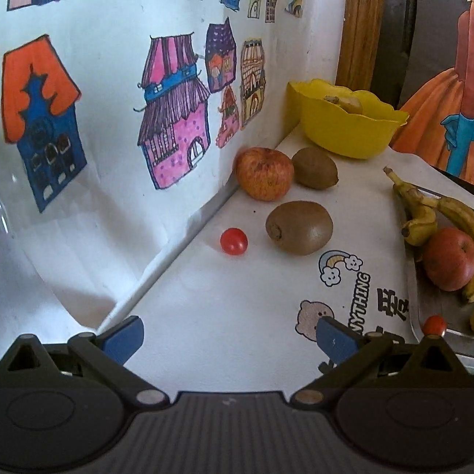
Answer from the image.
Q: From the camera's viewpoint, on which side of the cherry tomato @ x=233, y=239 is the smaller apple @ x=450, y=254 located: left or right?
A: right
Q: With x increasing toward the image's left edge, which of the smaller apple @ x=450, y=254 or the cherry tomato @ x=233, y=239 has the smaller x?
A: the smaller apple
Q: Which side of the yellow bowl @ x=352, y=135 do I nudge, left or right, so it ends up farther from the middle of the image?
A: left
